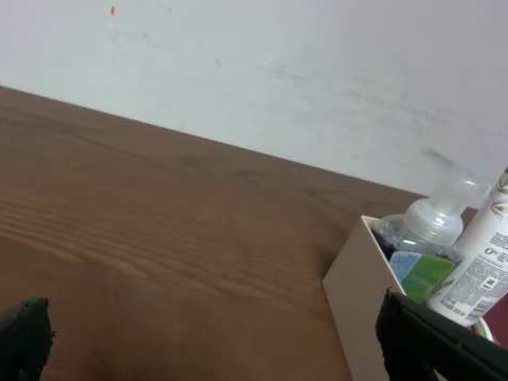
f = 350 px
Query: how far ahead along the gripper direction is the tube at (x=502, y=227)
Tell me briefly.
Result: Something like 6.7 inches.
Query: lateral delta fingertips to the bottle at (x=428, y=223)
Tell me briefly.
Result: That's 7.1 inches to the right.
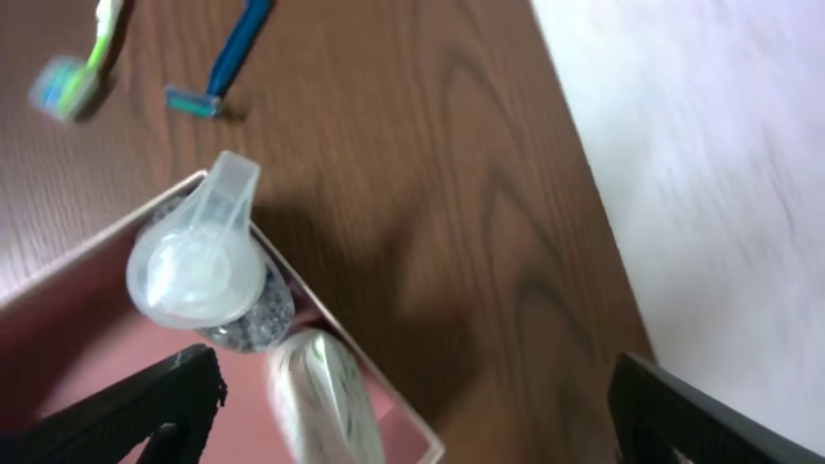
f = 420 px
Query: how far ahead along the gripper direction is the pump bottle at (x=200, y=266)
Tell me briefly.
Result: Something like 2.8 inches.
Query: lateral delta fingertips to the pump bottle at (x=200, y=266)
Tell me briefly.
Result: That's 3.2 inches to the left.
